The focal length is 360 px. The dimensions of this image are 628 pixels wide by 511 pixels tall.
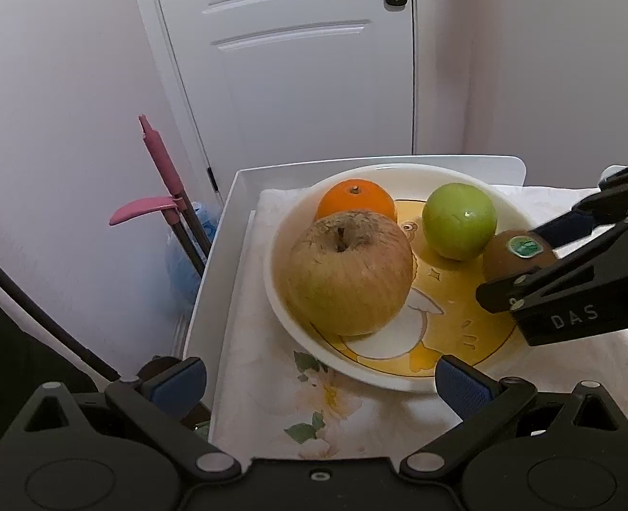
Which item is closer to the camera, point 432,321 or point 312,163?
point 432,321

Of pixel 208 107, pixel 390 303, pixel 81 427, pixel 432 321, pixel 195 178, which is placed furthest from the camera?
pixel 195 178

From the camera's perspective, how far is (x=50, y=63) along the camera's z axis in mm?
506

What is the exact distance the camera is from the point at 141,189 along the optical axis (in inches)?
36.32

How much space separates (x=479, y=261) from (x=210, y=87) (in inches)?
42.89

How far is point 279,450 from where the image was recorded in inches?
6.79

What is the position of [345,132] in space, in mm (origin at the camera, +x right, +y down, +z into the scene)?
(106, -427, 1186)

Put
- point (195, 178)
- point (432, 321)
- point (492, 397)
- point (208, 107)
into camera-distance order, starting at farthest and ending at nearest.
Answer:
point (195, 178) → point (208, 107) → point (432, 321) → point (492, 397)

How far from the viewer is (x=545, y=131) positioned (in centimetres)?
63.5

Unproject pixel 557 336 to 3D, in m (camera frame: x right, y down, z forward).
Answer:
(0.093, 0.029, 0.110)

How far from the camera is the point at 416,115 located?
1126 millimetres

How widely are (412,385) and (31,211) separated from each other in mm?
678

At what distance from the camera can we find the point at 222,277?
0.239 m

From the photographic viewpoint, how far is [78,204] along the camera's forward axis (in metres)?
0.648

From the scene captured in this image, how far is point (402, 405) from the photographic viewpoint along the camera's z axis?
185 mm

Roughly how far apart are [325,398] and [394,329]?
0.061 m

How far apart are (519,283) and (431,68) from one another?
108.7 cm

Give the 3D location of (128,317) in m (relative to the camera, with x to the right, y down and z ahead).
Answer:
(-0.472, 0.150, 0.810)

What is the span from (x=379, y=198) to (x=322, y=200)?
40mm

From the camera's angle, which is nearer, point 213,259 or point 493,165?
point 213,259

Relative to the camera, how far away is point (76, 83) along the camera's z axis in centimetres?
60.5

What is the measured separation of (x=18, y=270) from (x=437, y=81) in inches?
48.23

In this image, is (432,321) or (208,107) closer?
(432,321)
